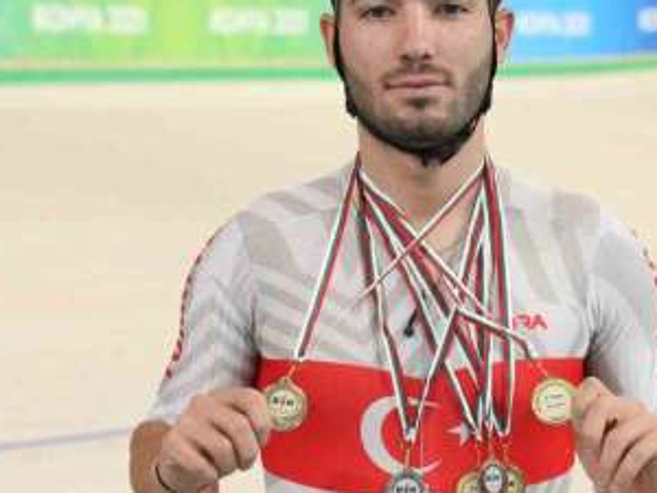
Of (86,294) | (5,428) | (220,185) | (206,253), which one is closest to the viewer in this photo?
(206,253)

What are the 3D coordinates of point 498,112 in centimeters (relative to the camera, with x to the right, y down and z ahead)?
(108, -85, 1023)

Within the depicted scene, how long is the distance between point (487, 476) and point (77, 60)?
341 inches

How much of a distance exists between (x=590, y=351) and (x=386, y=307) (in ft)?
0.71

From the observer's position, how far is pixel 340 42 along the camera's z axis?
1448 millimetres

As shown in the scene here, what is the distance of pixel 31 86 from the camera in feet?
31.1

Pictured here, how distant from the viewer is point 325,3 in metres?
11.0

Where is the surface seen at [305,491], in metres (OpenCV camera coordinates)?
(-0.02, 0.22, 1.48)

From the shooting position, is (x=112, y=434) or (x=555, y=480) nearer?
(x=555, y=480)

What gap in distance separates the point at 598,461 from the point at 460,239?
28 centimetres

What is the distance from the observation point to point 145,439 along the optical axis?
150 cm

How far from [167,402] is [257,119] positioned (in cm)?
788

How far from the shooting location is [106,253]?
628 centimetres

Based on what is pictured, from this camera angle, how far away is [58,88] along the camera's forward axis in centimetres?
953

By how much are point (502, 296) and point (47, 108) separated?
7.81m

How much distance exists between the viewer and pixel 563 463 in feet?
4.87

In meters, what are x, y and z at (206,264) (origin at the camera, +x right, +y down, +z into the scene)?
(-0.11, 0.02, 1.52)

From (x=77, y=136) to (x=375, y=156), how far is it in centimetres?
709

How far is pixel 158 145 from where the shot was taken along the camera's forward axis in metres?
8.44

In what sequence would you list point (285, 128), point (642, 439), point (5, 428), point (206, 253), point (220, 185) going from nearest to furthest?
point (642, 439), point (206, 253), point (5, 428), point (220, 185), point (285, 128)

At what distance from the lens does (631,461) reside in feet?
4.15

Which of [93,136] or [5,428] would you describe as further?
[93,136]

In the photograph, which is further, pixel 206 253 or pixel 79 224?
pixel 79 224
